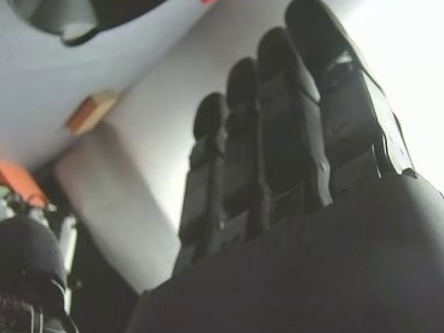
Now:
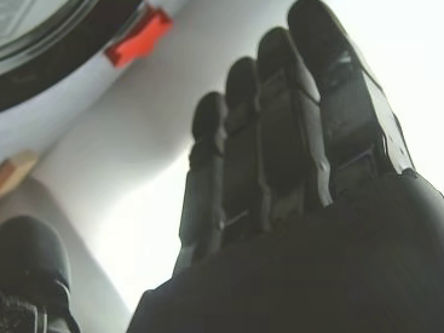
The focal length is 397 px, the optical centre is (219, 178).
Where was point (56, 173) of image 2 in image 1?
[128, 117]
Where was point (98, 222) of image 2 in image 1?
[164, 166]
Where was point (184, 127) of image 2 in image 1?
hidden
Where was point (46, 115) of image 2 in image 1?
[130, 52]
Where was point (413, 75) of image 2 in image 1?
out of view
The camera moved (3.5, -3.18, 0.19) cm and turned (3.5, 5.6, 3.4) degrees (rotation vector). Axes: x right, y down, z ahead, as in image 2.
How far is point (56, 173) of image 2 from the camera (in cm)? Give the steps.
In image 1: (128, 117)
Lens distortion: small
Without the rotation = (128, 117) rotated by (-3.5, -5.6, -3.4) degrees = (84, 147)
Disparity in x = 84 - 56 = 28 px
Pixels from centre = 84 - 219 = -135 px
Depth = (focal length * move right - pixels from centre * move ahead) / disparity = (397 * 3.5 - (-135) * 0.19) / 28 = (1389.5 - (-25.65)) / 28 = 1415.15 / 28 = 50.5 cm
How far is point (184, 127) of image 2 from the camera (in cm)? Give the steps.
In image 1: hidden, so can't triangulate
Estimated depth ≈ 44.0 cm
